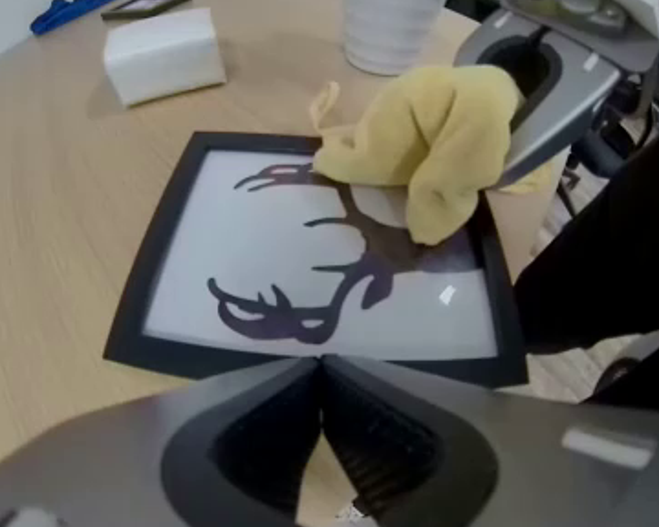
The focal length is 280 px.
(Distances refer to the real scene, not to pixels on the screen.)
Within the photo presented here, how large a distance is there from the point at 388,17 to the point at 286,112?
127 mm

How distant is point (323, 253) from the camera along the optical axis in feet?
0.481

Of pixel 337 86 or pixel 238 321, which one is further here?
pixel 337 86

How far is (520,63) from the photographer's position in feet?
0.411

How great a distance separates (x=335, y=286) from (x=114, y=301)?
0.396 feet

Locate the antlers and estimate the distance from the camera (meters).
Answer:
(291,321), 0.130 meters

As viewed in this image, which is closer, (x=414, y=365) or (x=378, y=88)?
(x=414, y=365)

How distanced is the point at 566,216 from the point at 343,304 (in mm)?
1887

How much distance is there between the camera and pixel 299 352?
4.88 inches

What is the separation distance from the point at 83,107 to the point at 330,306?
0.310m

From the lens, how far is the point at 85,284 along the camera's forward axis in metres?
0.126

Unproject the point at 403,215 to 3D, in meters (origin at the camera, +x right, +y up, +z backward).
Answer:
(0.045, 0.029, -0.164)

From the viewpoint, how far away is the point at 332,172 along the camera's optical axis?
0.159 meters

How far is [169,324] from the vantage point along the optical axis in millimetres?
120

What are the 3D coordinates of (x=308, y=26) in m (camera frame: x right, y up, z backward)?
(-0.024, 0.321, -0.292)

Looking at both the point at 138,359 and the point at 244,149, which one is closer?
the point at 138,359

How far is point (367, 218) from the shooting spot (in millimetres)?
159

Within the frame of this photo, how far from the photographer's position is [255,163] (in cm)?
16.7
